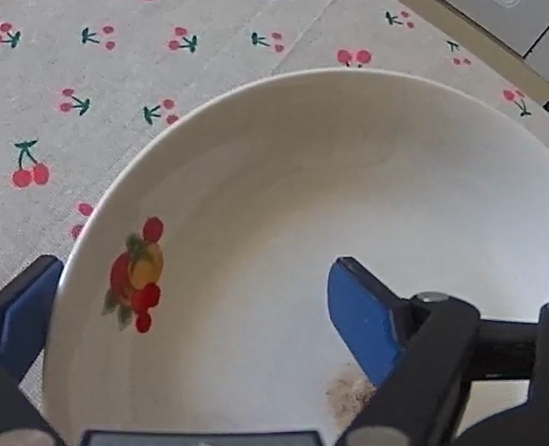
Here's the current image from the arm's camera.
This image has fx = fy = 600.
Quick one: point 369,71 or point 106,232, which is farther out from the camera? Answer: Point 369,71
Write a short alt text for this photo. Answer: Gripper at a white dish on patterned cloth
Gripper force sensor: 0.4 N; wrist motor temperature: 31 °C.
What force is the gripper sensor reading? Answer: The gripper force sensor reads 0.4 N.
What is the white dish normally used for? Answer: It is normally used for holding or serving food.
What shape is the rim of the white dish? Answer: Round, like a circle
